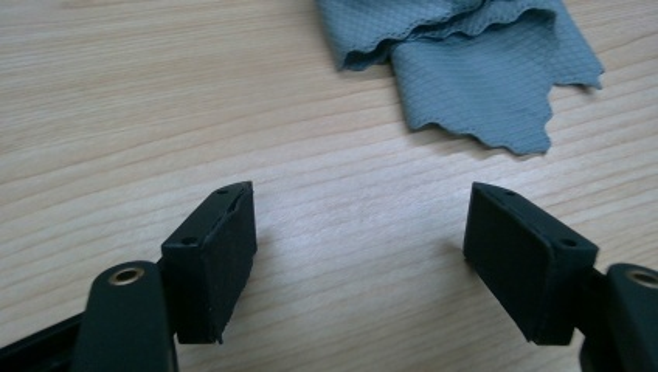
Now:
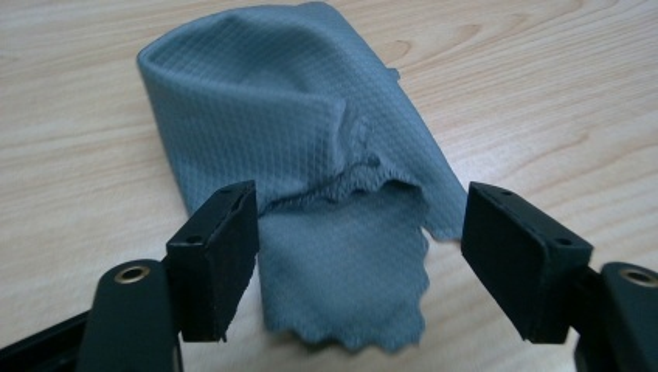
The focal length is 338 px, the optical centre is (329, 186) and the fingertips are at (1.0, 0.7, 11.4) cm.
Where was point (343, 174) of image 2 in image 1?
[480, 9]
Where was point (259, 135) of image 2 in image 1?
out of view
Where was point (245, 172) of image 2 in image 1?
[390, 4]
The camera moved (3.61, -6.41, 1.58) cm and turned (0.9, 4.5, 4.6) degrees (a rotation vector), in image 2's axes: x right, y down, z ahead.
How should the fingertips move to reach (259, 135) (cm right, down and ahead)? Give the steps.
Same point in image 1: out of view, so can't triangulate
Estimated depth ~ 12.1 cm
Right of the camera = (x - centre x) * depth / focal length = (259 - 329) * 12.1 / 338 = -2.5 cm
Down from the camera = (y - centre y) * depth / focal length = (135 - 186) * 12.1 / 338 = -1.8 cm
Offset = (right, down, depth) - fingertips = (-2.5, -1.8, 12.1) - (1.0, 0.7, 11.4) = (-3.5, -2.5, 0.7) cm
Between the fingers? no
